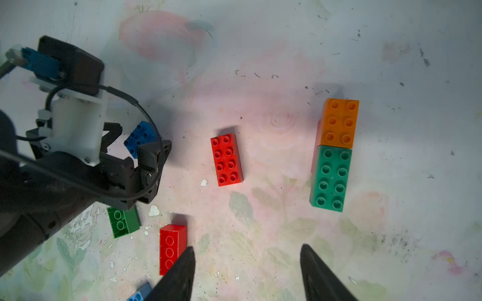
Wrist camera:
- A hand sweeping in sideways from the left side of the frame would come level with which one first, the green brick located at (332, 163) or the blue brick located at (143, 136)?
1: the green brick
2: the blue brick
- 2
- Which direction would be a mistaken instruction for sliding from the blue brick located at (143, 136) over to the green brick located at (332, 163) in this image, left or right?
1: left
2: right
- 1
